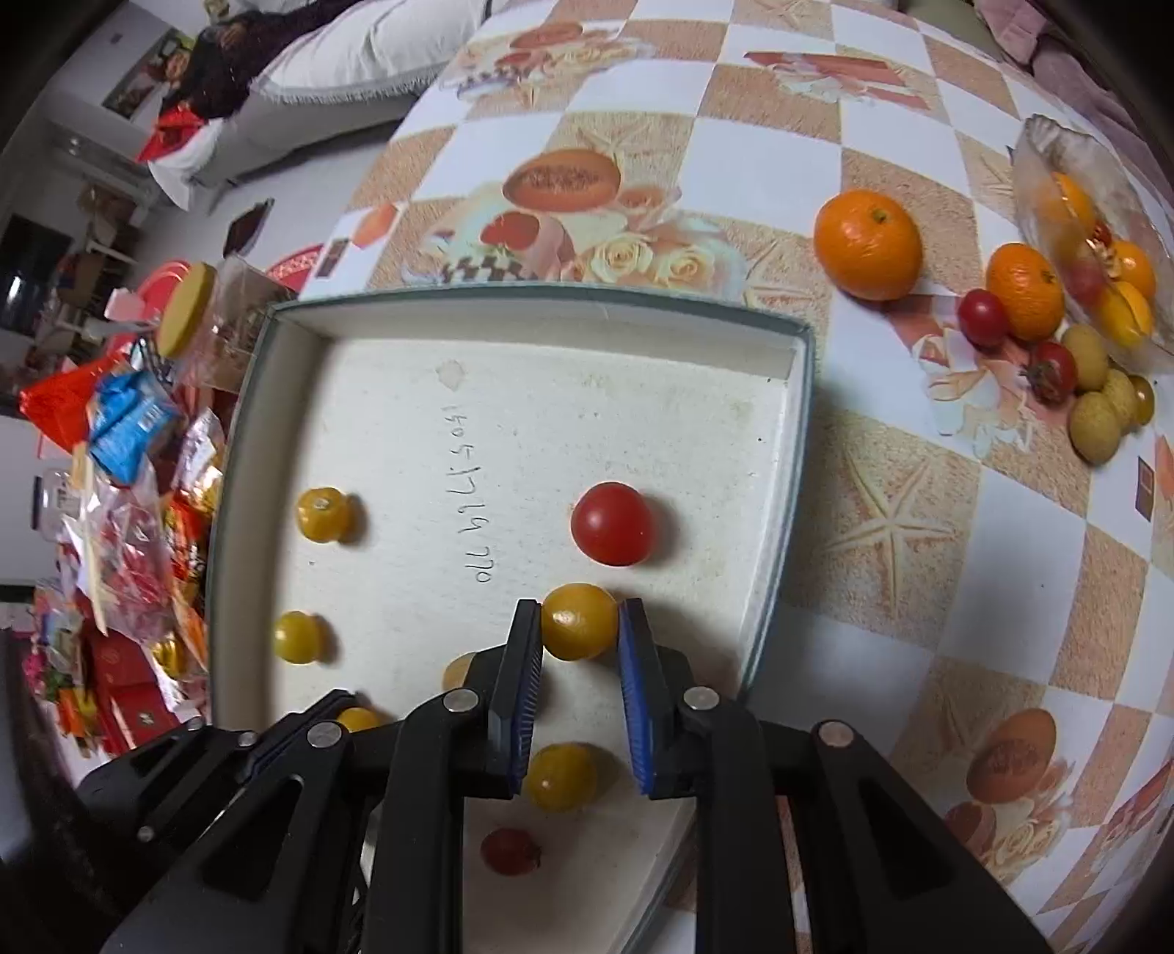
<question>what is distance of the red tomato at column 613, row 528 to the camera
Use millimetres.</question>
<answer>116</answer>
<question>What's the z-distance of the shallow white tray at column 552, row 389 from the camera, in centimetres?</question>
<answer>14.5</answer>
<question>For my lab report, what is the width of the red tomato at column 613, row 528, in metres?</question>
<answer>0.022</answer>
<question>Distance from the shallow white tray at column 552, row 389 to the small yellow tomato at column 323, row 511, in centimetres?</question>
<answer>9.5</answer>
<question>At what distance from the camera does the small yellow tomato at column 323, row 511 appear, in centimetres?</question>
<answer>14.9</answer>
